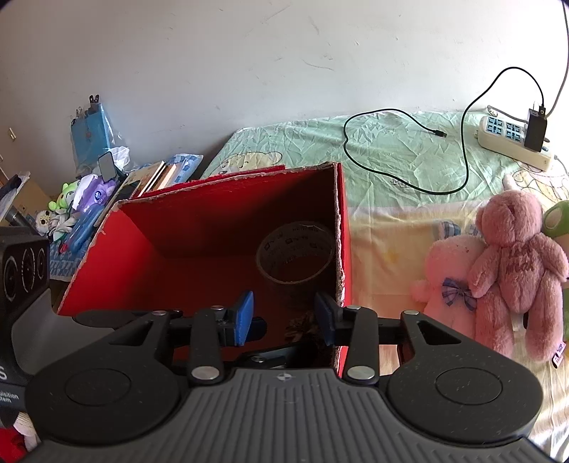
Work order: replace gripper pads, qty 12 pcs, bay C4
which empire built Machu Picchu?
the Inca Empire
Which of the two, pixel (x=78, y=117) or pixel (x=390, y=55), is further from the camera?
Pixel (x=78, y=117)
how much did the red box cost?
Can't tell the red box's price from a photo.
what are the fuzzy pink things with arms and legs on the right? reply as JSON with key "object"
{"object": "plush toys"}
Between pixel (x=417, y=84) and the red cardboard box near (x=213, y=228), which is further from where the shot was taken?
Pixel (x=417, y=84)
What distance is pixel (x=229, y=245) from the camera at? Round it.
0.34 meters
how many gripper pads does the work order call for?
12 pcs
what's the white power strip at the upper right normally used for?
plugging in several electrical devices
